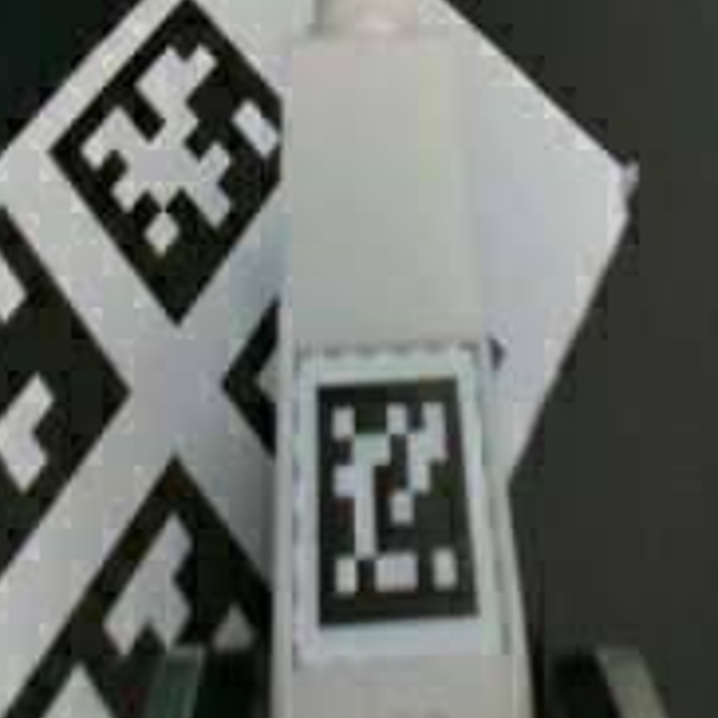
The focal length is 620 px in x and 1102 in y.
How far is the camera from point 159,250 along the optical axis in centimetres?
15.4

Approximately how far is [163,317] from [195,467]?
2.5 cm

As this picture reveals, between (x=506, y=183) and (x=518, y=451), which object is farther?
(x=506, y=183)

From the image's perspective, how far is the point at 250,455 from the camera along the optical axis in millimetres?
137

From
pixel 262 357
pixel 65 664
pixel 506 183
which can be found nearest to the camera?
pixel 65 664

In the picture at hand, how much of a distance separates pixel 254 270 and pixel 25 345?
53mm

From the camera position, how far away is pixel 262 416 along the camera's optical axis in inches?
5.54

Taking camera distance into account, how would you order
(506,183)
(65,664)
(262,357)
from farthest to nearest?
(506,183) → (262,357) → (65,664)

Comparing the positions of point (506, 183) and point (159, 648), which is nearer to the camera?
point (159, 648)

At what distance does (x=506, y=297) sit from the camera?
154 mm

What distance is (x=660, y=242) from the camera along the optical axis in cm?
16.2

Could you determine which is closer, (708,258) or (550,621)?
(550,621)

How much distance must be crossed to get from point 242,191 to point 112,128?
0.037 meters

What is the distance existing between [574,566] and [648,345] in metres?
0.041

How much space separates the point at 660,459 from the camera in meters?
0.143

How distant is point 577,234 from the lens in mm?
161

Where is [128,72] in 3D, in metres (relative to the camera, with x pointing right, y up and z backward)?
(-0.063, 0.044, -0.172)

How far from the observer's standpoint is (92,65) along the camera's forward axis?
6.80 inches

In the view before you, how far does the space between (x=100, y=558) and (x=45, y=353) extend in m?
0.033

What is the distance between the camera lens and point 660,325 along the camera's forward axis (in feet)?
0.505

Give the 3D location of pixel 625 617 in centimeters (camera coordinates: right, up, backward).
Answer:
(5.6, -3.0, -13.1)

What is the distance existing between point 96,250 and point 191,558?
0.053 metres

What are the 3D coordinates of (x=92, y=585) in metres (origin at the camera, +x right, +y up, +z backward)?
(-0.054, -0.026, -0.127)
